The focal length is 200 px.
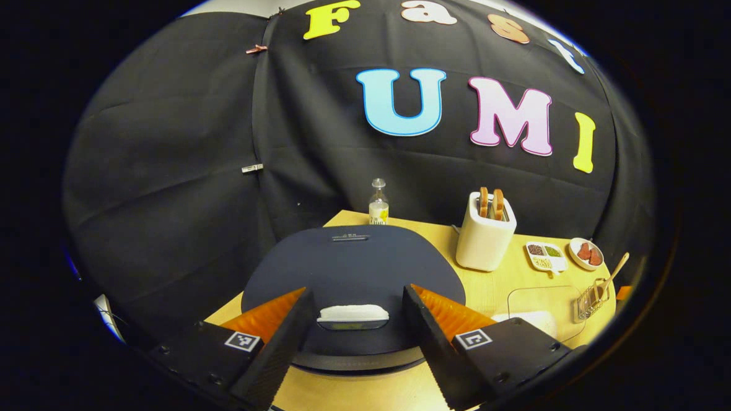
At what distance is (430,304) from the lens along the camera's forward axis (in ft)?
0.371

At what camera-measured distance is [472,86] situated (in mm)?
511

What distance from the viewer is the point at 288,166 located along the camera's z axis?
837 millimetres

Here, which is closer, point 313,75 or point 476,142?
point 476,142

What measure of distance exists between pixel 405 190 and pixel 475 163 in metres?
0.290

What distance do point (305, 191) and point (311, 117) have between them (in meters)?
0.376

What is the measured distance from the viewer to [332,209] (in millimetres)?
896

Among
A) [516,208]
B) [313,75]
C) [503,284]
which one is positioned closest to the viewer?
[503,284]

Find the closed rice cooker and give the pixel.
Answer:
(353,270)

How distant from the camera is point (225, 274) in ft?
2.234

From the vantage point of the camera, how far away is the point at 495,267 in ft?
1.345

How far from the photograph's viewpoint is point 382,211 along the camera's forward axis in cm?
59.7

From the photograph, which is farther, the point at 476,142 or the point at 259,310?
the point at 476,142

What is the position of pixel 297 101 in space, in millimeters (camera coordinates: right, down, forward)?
(-293, -516, 718)

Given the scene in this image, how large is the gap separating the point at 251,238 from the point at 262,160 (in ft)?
1.414

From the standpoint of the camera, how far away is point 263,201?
2.918ft

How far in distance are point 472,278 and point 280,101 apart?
105.4 cm

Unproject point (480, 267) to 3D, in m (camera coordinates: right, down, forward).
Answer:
(0.297, 0.178, 0.425)
